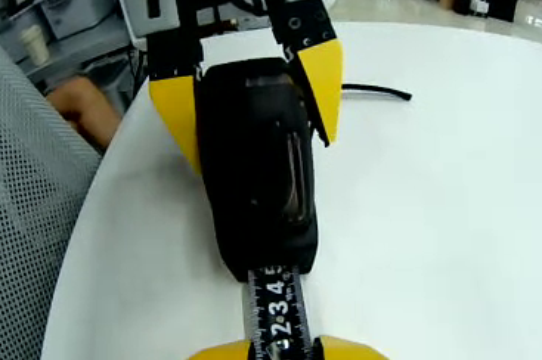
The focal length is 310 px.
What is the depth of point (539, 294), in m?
0.125
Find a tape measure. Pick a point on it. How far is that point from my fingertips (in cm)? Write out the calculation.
Where the fingertips would meet: pixel (299, 335), depth ≈ 12.5 cm
Tape measure: pixel (281, 338), depth ≈ 11.4 cm
Forward = object depth − fingertip depth = 11.4 − 12.5 = -1.1 cm
Right of the fingertips ≈ -0.7 cm
Down from the fingertips ≈ -0.4 cm
Total distance = √(forward² + right² + down²) = √((-1.1)² + (-0.7)² + (-0.4)²) = 1.4 cm
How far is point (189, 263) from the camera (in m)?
0.156
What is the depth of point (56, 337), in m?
0.122
